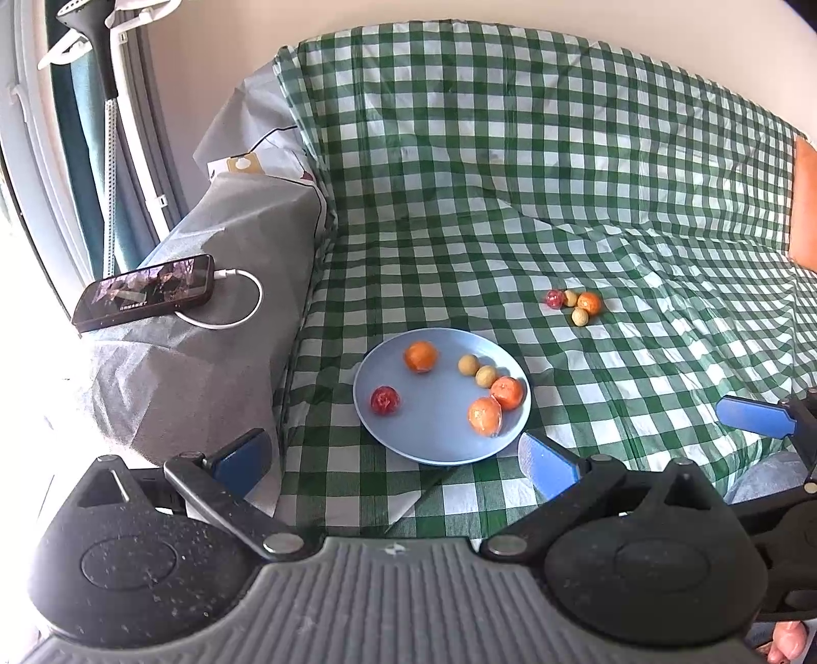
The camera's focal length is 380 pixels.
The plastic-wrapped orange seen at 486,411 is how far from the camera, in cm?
37.6
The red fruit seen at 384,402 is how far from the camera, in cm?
39.6
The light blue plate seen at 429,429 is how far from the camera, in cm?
39.4
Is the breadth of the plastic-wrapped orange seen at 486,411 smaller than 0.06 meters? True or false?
true
